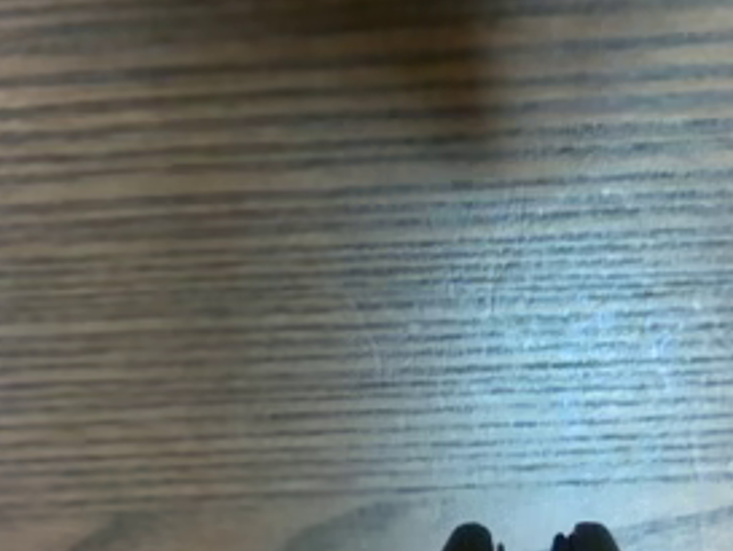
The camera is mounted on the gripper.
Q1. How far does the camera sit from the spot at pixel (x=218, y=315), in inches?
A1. The depth is 5.5in.

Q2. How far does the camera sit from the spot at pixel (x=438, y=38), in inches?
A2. The depth is 4.5in.

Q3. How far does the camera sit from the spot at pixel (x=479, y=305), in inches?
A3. The depth is 5.2in.

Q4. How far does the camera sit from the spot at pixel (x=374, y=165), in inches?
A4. The depth is 4.9in.

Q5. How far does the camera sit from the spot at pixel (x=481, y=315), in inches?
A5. The depth is 5.3in.

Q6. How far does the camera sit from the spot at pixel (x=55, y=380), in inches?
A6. The depth is 6.0in.

